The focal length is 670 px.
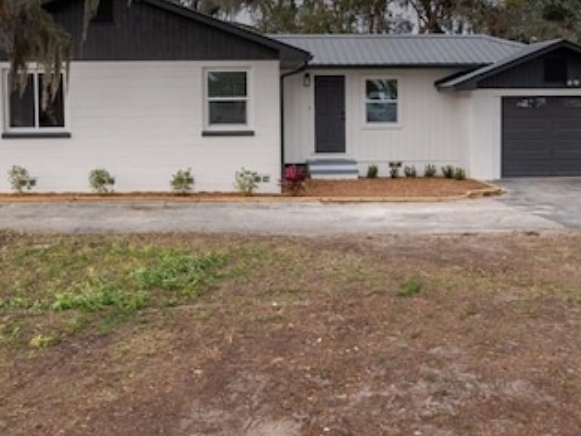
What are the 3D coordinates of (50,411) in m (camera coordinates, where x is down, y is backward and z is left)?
(1.04, -3.75, 1.31)

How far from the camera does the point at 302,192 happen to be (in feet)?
44.9

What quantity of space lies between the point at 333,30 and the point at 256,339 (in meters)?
22.9

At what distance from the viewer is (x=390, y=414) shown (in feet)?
12.2

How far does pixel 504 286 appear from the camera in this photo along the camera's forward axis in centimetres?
627

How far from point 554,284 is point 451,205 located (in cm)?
569

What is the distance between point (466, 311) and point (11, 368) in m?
3.38

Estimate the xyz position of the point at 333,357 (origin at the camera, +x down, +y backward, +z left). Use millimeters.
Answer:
(907, -4514, -281)

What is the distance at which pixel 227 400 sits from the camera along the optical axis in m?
3.90

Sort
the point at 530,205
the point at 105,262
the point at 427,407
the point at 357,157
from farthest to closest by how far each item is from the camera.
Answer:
the point at 357,157 → the point at 530,205 → the point at 105,262 → the point at 427,407

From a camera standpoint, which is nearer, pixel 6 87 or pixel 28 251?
pixel 28 251

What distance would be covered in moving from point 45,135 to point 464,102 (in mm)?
9489

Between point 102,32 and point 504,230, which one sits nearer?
point 504,230

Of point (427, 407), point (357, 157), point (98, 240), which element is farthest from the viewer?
point (357, 157)

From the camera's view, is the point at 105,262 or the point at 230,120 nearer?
the point at 105,262

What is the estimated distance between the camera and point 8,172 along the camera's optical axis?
13260 mm

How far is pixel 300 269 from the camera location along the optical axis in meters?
6.93

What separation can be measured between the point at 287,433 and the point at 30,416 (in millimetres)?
1388

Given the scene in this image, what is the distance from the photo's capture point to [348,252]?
7789mm

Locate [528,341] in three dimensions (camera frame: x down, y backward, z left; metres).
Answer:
(0.85, -4.80, -1.66)

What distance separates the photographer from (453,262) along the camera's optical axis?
7.26 metres

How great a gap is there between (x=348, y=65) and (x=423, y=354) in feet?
39.5

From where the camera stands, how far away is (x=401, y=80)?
16316mm
